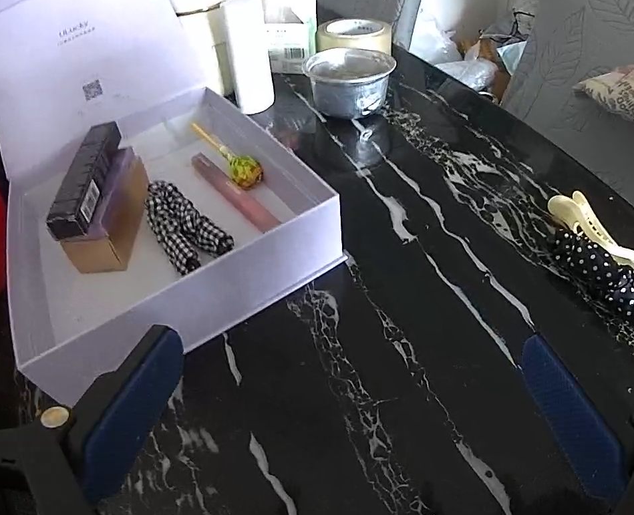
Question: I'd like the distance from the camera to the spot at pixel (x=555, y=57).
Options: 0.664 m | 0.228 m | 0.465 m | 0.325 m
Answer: 0.465 m

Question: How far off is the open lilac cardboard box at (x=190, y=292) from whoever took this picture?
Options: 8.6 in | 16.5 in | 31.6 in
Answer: 8.6 in

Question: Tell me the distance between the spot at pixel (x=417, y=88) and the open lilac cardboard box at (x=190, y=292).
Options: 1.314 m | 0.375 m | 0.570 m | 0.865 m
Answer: 0.375 m

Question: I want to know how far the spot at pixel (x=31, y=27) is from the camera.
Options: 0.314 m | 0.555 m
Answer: 0.314 m

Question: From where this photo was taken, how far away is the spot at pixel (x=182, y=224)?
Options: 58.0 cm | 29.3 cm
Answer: 29.3 cm

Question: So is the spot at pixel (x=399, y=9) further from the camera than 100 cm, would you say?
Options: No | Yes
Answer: No

